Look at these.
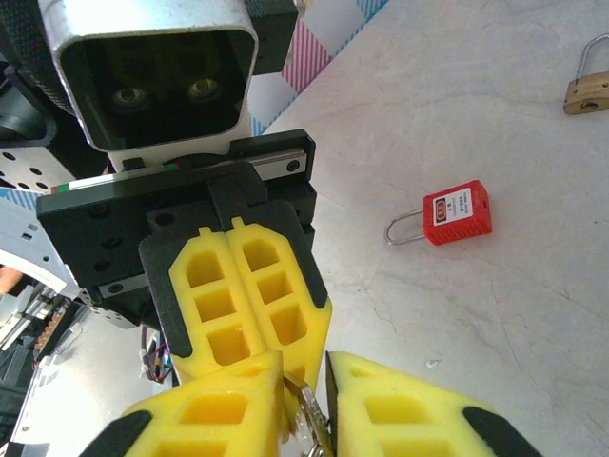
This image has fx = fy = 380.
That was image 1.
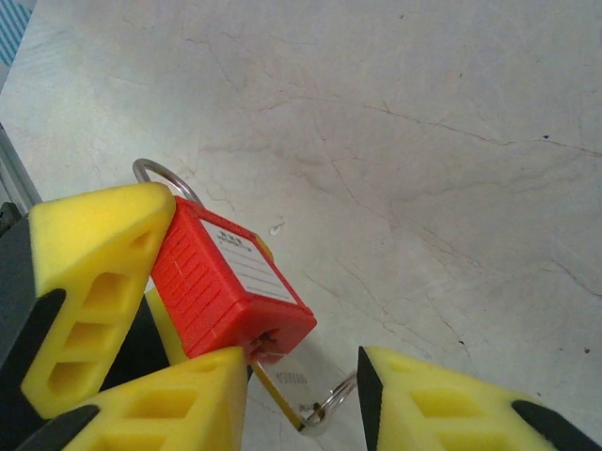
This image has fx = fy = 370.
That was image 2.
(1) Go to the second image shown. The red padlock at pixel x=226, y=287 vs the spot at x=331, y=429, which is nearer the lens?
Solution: red padlock at pixel x=226, y=287
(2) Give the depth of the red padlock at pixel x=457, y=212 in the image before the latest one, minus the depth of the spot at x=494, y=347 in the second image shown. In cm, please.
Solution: 12.4
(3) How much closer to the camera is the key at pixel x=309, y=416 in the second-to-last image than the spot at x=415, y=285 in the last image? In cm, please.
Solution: 9.1
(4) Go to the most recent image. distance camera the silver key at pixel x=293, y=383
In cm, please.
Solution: 9.7
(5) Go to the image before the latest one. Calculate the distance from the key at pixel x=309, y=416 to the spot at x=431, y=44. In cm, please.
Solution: 48.2
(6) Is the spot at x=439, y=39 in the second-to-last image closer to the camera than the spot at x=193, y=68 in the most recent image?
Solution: No
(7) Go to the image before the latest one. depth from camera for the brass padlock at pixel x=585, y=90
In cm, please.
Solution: 26.7
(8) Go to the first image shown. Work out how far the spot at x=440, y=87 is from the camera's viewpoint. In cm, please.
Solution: 40.1
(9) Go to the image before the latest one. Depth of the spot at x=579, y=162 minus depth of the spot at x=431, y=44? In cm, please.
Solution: -19.6
